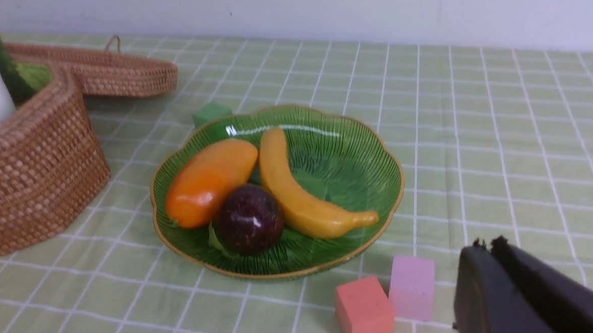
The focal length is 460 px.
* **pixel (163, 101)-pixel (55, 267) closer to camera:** Pixel (55, 267)
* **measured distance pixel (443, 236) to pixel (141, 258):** 0.299 meters
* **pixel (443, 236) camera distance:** 0.451 meters
